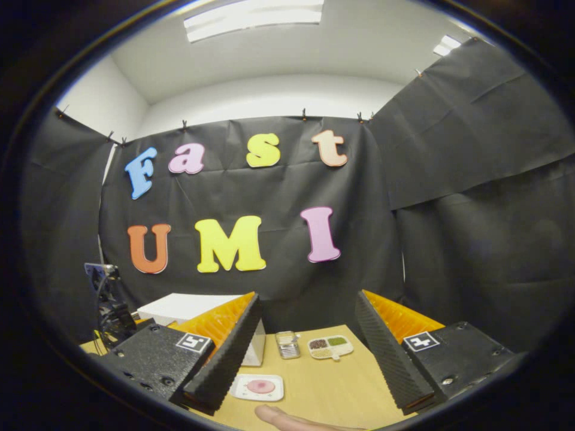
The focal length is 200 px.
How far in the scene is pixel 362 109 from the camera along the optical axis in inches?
48.76

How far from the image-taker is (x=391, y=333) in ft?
0.248

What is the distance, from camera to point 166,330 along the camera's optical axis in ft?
0.228

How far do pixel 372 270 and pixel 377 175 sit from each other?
638 mm

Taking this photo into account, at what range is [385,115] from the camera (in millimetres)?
944

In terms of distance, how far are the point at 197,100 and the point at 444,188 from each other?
197.2 centimetres

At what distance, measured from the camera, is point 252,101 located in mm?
1266

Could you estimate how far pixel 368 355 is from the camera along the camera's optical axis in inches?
18.60

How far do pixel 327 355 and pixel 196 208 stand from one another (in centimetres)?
99.8

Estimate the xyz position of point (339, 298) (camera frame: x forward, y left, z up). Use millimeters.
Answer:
(919, -274, -503)

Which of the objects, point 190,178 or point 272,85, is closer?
point 190,178

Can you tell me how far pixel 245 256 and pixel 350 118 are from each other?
1.245 meters

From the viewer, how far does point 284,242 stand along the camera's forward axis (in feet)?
3.181

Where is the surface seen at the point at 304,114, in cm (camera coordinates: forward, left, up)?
(115.8, -10.4, 78.6)

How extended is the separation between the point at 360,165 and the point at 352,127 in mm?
360

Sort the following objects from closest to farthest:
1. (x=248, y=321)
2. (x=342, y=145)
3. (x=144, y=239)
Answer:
1. (x=248, y=321)
2. (x=144, y=239)
3. (x=342, y=145)

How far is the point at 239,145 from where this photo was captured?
1063 millimetres

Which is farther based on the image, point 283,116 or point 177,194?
point 283,116

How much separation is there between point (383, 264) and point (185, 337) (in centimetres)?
107.8

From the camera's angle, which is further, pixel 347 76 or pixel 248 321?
pixel 347 76

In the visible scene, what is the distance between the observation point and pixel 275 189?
104.2 centimetres

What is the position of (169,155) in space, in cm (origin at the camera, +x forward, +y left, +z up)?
(101.0, 75.2, 42.9)

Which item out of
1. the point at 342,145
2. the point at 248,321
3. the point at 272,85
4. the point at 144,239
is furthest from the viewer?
the point at 272,85
